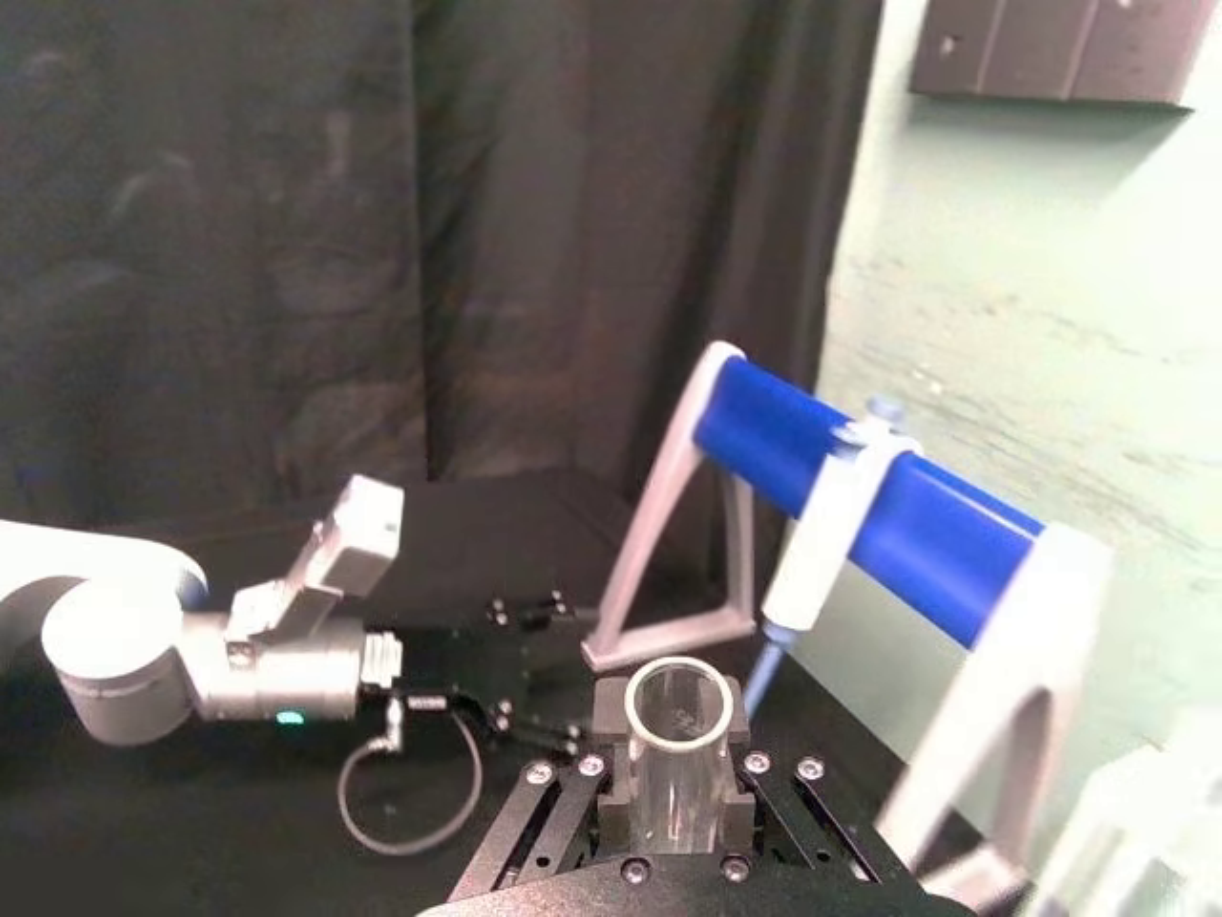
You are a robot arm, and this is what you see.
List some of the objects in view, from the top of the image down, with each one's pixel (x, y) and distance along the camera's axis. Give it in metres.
- gray wall box: [1064, 50]; 0.632 m
- black curtain: [254, 253]; 0.686 m

